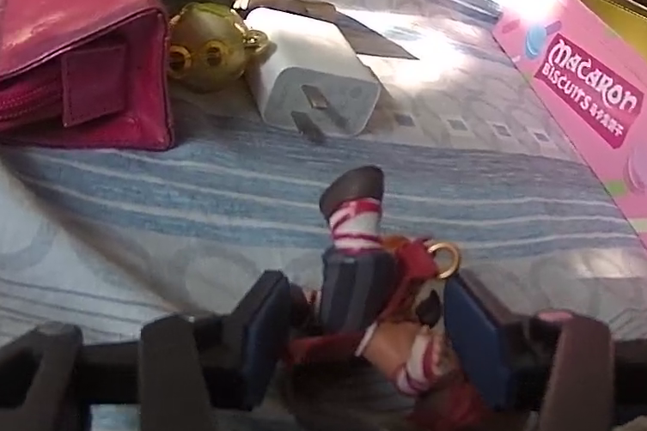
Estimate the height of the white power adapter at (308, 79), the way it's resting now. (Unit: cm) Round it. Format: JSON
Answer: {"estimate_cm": 3}
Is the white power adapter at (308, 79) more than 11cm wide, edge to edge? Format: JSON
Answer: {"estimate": false}
